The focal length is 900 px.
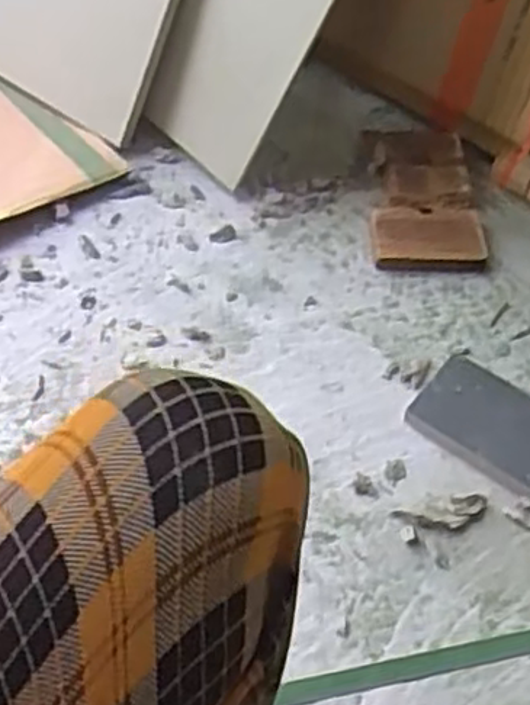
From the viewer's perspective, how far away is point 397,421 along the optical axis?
0.837 metres

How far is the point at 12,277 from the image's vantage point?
2.989 ft

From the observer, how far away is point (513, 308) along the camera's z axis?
920 mm

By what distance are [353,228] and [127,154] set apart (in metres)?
0.271

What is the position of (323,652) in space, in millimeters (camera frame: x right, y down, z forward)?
(46, 238, 720)

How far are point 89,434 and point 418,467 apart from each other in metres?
0.492

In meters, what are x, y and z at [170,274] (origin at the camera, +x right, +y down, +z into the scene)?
(-0.098, -0.082, 0.940)

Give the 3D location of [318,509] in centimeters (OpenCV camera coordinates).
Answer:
(4.7, 13.8, 78.9)

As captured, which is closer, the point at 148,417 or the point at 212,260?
the point at 148,417

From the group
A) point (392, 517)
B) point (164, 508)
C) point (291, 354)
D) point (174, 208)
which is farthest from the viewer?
point (174, 208)

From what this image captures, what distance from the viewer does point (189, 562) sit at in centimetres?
35.9

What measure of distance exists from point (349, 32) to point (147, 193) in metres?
0.380

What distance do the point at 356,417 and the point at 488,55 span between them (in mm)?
439

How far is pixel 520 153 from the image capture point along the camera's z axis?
0.976 metres

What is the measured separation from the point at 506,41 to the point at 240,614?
0.776m

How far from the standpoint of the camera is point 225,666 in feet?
1.222

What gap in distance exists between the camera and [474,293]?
3.050 feet

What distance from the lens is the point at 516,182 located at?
0.993 meters

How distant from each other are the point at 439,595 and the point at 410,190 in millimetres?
452

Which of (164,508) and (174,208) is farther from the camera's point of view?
(174,208)

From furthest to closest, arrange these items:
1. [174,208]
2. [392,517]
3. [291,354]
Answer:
[174,208]
[291,354]
[392,517]

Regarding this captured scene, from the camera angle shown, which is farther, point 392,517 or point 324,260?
point 324,260

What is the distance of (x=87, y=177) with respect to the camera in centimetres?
97.1
